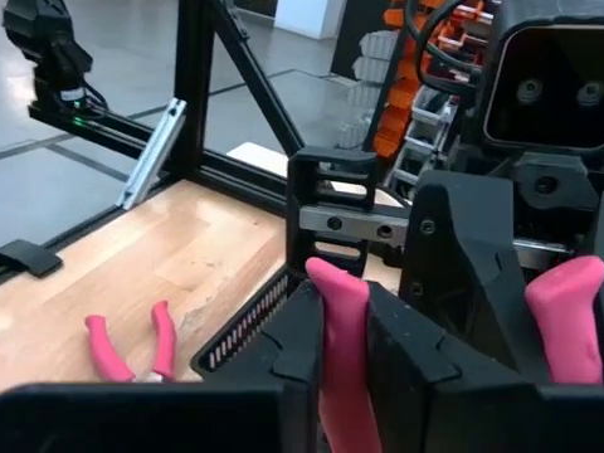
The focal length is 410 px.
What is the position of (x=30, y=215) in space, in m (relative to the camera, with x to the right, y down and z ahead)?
(-0.973, -0.038, 1.444)

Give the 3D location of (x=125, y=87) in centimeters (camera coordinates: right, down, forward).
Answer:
(-102.2, -80.4, 233.6)

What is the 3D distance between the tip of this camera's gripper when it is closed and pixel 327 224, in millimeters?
67

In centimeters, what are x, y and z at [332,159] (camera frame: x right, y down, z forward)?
(1.3, -2.8, 17.0)

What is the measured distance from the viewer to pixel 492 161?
0.546 feet

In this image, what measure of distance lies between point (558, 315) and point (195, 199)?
475mm

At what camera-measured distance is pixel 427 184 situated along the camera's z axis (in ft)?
0.472

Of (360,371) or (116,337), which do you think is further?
(116,337)

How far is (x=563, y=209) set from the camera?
0.146 metres

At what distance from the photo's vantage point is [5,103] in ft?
6.839

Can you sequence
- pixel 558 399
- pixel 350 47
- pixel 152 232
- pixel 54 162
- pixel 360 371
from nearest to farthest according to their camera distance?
pixel 558 399, pixel 360 371, pixel 152 232, pixel 54 162, pixel 350 47

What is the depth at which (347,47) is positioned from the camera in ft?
10.520

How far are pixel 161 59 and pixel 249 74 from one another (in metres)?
2.811

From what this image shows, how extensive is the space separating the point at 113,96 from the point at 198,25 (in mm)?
2014

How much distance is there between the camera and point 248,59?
0.481m

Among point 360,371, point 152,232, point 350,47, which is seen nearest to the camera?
point 360,371

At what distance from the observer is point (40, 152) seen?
1812mm

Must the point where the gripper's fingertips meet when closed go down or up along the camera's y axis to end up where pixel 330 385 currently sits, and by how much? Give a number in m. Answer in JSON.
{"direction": "down", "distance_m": 0.019}

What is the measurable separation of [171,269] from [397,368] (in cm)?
37.0

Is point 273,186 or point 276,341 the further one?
point 273,186

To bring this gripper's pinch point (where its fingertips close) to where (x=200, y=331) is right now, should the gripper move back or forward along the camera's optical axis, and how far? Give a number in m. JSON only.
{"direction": "forward", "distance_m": 0.244}

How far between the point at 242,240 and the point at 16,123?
2024 mm

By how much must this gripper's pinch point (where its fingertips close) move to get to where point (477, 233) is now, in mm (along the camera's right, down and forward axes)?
(45, -16, 18)

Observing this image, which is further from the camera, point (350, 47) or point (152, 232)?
point (350, 47)

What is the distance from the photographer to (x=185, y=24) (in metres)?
0.458

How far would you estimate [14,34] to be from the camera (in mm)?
552
